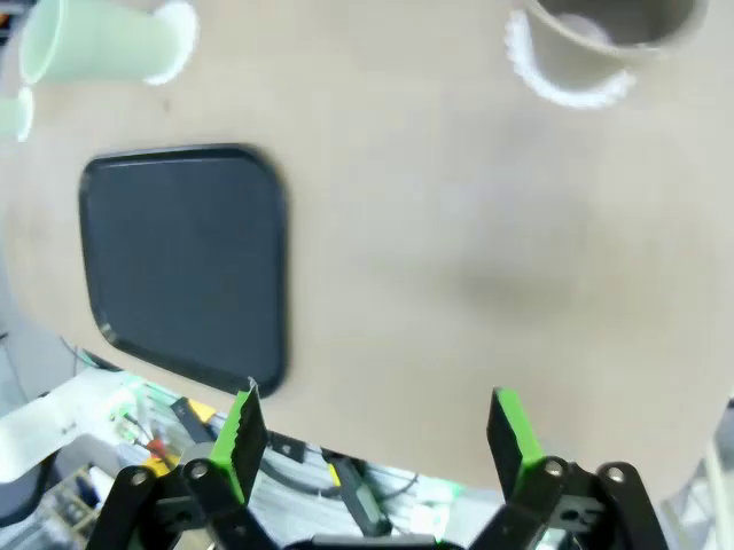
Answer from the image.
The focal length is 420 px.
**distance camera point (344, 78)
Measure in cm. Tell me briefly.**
Approximately 31.0 cm.

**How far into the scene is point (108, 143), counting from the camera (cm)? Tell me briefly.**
It's about 42.4 cm away.

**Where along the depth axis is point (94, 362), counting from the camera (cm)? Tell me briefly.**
Around 73.2 cm.

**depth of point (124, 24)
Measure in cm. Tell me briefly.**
27.3 cm or so.

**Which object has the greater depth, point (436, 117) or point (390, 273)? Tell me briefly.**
Point (390, 273), I'd say.

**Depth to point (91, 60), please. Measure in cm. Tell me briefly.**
Looks like 26.4 cm.

